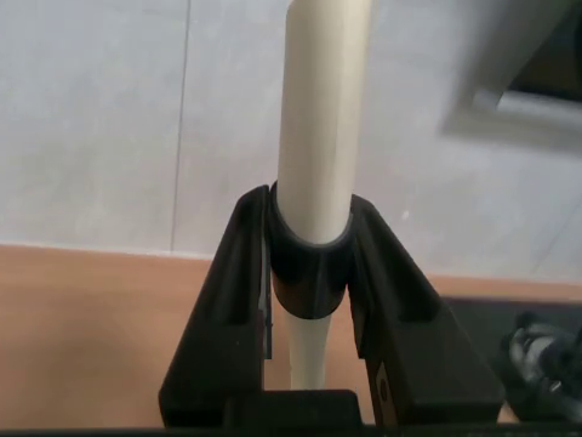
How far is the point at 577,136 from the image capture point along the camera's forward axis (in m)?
0.625

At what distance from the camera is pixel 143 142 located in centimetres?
62.2

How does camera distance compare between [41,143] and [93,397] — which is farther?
[41,143]

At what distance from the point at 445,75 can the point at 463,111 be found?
0.068 meters

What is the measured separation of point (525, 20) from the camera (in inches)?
20.72

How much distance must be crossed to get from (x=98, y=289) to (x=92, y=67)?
33.0 cm

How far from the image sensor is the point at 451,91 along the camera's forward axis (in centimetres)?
57.1

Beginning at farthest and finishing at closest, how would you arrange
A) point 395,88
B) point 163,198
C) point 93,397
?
1. point 163,198
2. point 395,88
3. point 93,397

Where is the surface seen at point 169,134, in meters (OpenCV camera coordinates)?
(-0.191, -0.133, 0.612)

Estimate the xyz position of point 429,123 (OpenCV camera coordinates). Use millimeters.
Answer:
(205, -141, 587)

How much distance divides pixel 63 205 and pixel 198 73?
0.350 meters

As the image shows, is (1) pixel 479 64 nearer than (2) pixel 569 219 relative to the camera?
Yes

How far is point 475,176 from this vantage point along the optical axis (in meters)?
0.645

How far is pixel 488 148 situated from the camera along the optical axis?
61.9 centimetres

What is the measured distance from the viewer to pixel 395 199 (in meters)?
0.647

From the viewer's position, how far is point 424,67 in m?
0.545

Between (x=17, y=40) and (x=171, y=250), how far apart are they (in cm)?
40.0
